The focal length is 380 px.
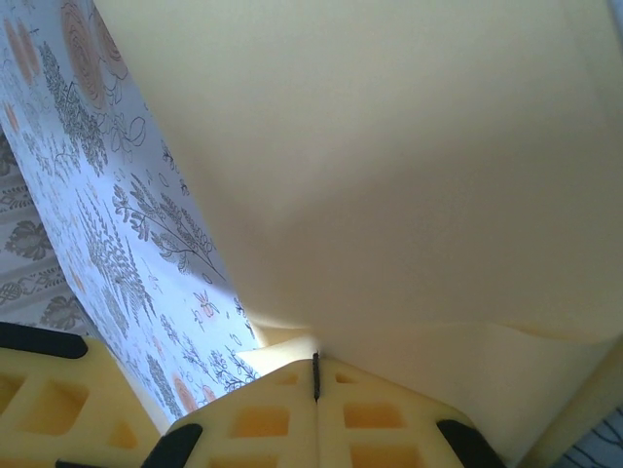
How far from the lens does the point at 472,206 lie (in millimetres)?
50

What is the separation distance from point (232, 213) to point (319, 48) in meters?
0.05

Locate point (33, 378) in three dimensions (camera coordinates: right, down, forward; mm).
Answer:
(-58, 30, 78)

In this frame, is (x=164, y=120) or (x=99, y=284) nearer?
(x=164, y=120)

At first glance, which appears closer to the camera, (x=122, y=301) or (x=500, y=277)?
(x=500, y=277)

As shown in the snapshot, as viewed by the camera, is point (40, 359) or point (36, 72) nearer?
point (40, 359)

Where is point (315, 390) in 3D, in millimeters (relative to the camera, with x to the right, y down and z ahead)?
(0, 30, 73)

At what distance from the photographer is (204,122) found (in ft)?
0.31

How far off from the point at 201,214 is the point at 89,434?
0.06 meters

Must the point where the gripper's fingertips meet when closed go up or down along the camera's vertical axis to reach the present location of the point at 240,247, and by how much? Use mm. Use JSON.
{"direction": "up", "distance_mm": 32}

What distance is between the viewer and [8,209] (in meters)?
0.57

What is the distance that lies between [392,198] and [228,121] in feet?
0.15

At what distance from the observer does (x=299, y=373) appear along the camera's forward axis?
0.08 meters

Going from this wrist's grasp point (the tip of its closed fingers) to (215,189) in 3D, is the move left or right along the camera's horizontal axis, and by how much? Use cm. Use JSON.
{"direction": "left", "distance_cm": 2.8}

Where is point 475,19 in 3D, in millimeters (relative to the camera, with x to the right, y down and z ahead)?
(18, -24, 42)

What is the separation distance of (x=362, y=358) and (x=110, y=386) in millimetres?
54

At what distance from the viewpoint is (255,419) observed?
0.07m

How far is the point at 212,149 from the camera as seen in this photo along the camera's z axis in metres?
0.10

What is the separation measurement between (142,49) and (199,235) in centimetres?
5.6

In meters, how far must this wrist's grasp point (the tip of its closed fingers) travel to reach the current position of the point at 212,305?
0.06

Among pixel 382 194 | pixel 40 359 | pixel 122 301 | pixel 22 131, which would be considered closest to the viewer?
pixel 382 194

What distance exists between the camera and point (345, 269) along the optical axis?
75 mm

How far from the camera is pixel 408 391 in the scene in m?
0.07

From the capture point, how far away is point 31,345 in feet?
0.27

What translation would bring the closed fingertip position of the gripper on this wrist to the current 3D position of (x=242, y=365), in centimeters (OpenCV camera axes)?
(-2.7, 1.2, 4.4)

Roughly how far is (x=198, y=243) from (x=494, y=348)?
0.323 feet

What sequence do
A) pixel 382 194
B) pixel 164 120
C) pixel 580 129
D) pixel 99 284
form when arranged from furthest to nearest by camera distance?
1. pixel 99 284
2. pixel 164 120
3. pixel 382 194
4. pixel 580 129
